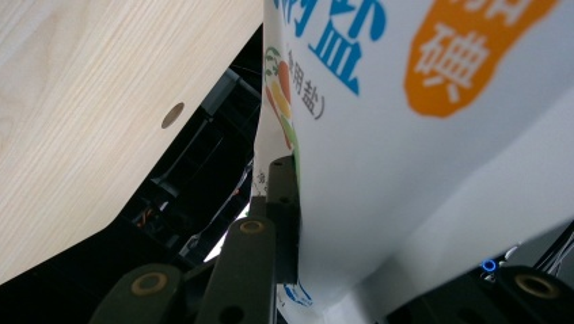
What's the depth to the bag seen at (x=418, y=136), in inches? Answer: It's about 2.0 in away.
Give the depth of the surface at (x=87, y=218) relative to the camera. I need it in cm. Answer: Close to 42.5 cm.
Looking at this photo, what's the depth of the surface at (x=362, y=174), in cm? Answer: I'd say 6.0 cm.
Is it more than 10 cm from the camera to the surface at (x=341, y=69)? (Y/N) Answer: N
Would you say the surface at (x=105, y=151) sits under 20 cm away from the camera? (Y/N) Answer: N
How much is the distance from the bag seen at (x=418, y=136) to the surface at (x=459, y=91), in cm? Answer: ~0.9 cm
